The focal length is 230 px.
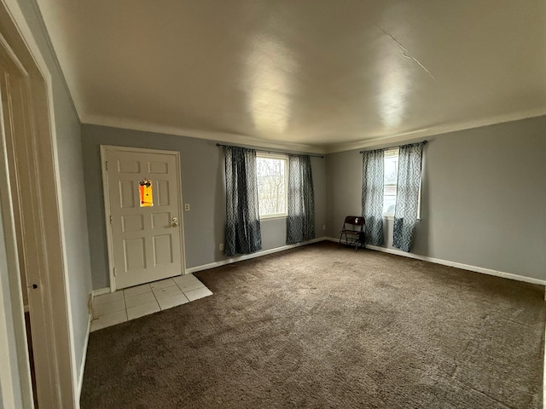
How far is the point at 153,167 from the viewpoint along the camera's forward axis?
334 centimetres

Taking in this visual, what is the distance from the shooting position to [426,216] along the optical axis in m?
4.04

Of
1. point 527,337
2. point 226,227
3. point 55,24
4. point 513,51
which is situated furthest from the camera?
point 226,227

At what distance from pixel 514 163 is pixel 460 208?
2.86ft

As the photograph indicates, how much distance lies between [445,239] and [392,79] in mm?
3048

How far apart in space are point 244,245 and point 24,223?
3129mm

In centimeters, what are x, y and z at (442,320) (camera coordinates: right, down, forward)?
(172, 118, 236)

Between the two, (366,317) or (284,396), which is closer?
(284,396)

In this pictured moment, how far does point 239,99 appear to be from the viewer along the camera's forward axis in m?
2.46

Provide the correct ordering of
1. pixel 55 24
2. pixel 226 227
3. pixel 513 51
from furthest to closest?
1. pixel 226 227
2. pixel 513 51
3. pixel 55 24

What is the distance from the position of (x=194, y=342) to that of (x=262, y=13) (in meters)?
2.53

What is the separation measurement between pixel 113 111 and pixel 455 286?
16.0 feet

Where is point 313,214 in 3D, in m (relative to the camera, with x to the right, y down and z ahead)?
(0.96, 0.23, 5.47)

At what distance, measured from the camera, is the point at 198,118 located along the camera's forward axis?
10.1 ft

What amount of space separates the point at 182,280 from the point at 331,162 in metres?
4.12

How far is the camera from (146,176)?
330 cm

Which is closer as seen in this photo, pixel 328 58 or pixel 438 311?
pixel 328 58

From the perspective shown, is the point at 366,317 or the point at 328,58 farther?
the point at 366,317

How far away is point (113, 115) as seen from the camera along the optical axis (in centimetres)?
292

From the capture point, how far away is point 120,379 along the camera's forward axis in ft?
5.56

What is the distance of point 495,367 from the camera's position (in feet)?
5.75

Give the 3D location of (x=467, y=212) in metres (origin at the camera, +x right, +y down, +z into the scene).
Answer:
(3.02, 0.13, 3.59)

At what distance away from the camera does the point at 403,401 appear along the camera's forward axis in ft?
4.89
